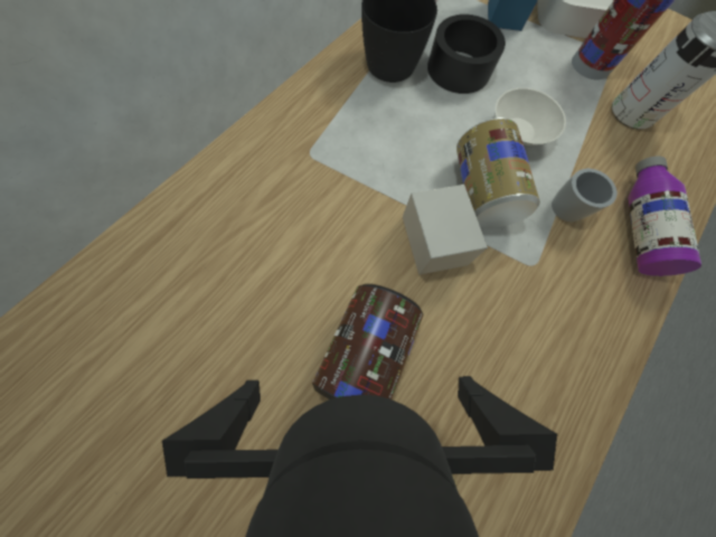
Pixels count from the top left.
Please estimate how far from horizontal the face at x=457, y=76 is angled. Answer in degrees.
90

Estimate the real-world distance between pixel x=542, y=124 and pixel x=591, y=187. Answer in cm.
11.7

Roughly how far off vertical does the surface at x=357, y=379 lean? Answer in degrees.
89

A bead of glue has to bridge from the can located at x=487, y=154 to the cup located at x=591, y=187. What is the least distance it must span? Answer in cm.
4.7

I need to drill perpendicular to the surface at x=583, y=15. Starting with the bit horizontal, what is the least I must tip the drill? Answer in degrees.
0

